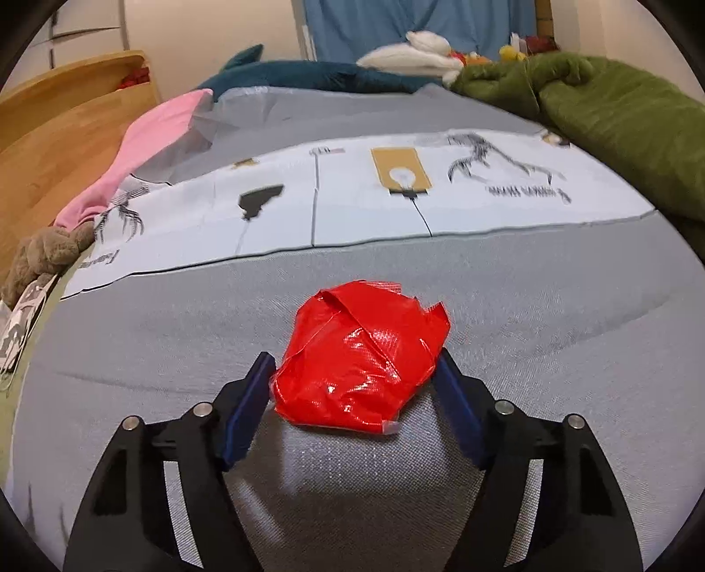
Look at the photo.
Point (240, 445) — depth, in centimeters? Tell me briefly. -> That's 7.0 cm.
Judging by depth only, is the crumpled red wrapper at pixel (359, 357) nearer to the viewer than the grey sheet at pixel (551, 308)? Answer yes or no. -> yes
What is the distance between the camera and point (453, 74), in centimeters? Tell me briefly. -> 72.1 cm or so.
